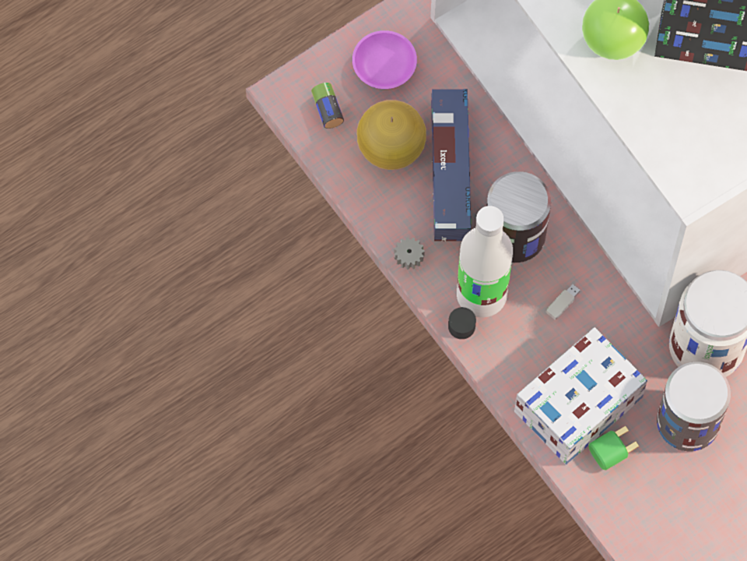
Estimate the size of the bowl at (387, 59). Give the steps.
True size ≈ 7.8 cm
Endpoints: (352, 59), (416, 59)
Apparent size = 416 - 352 = 64 px
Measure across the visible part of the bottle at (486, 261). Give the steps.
True size ≈ 5.8 cm
Endpoints: (459, 259), (510, 263)
Apparent size = √((510 - 459)² + (263 - 259)²) = 51 px
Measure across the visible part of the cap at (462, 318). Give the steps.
True size ≈ 3.8 cm
Endpoints: (462, 307), (462, 339)
Apparent size = 339 - 307 = 32 px
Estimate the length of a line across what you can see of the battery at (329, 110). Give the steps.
True size ≈ 5.6 cm
Endpoints: (319, 83), (335, 126)
Apparent size = √((335 - 319)² + (126 - 83)²) = 46 px
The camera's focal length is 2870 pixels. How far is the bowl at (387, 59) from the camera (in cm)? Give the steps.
Depth = focal length · true size / apparent size = 2870 · 7.8 / 64 = 349.8 cm
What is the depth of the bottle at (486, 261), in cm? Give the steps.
Depth = focal length · true size / apparent size = 2870 · 5.8 / 51 = 326.4 cm
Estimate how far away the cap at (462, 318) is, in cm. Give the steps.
Depth = focal length · true size / apparent size = 2870 · 3.8 / 32 = 340.8 cm
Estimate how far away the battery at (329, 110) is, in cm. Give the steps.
Depth = focal length · true size / apparent size = 2870 · 5.6 / 46 = 349.4 cm
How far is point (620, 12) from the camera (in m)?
3.12
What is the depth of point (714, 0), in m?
3.03
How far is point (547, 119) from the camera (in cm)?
348.0
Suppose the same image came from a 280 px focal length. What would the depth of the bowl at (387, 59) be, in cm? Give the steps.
Depth = focal length · true size / apparent size = 280 · 7.8 / 64 = 34.1 cm
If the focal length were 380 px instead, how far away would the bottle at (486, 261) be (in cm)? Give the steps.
Depth = focal length · true size / apparent size = 380 · 5.8 / 51 = 43.2 cm
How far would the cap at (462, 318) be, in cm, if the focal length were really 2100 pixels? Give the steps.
Depth = focal length · true size / apparent size = 2100 · 3.8 / 32 = 249.4 cm
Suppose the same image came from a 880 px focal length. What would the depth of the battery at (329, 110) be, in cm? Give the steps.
Depth = focal length · true size / apparent size = 880 · 5.6 / 46 = 107.1 cm
